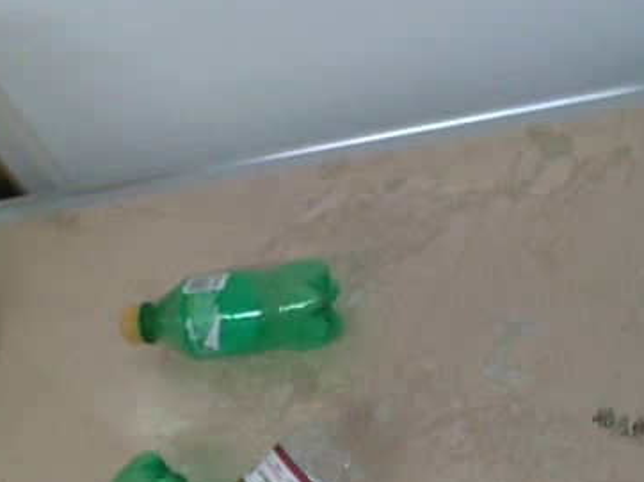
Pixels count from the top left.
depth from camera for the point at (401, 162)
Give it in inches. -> 23.5
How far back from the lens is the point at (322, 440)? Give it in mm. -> 367
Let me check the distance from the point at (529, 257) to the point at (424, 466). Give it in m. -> 0.169
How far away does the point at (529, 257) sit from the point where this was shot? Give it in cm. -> 49.2
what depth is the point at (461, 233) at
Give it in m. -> 0.524
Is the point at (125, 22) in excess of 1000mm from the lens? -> No
